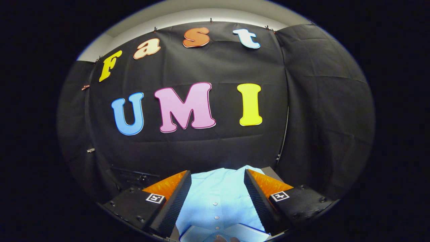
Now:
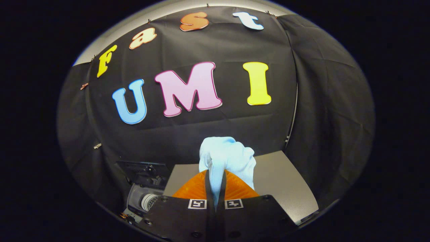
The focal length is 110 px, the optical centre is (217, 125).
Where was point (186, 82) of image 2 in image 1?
[183, 101]
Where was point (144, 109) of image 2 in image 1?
[141, 122]
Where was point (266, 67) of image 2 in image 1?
[259, 88]
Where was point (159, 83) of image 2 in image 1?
[158, 99]
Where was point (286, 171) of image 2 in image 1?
hidden
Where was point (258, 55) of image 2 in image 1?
[253, 76]
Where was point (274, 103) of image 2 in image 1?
[265, 124]
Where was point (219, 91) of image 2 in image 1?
[213, 112]
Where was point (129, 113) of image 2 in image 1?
[126, 124]
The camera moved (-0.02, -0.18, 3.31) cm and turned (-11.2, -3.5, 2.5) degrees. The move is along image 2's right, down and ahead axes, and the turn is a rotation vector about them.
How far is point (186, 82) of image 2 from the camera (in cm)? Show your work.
Same point in image 1: (183, 101)
Lens distortion: too large to triangulate
Estimated depth ≈ 52.7 cm
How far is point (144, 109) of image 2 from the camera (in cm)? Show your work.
Same point in image 1: (141, 122)
Lens distortion: too large to triangulate
Estimated depth ≈ 55.7 cm
